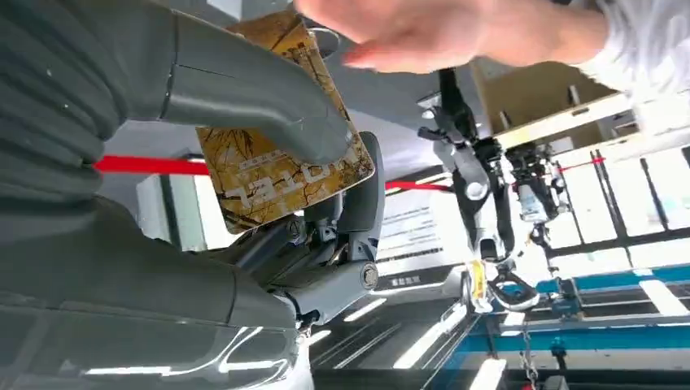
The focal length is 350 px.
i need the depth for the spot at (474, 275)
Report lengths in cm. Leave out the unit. 186
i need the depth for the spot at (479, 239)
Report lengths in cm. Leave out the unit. 160
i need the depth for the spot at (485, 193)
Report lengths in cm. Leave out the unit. 160
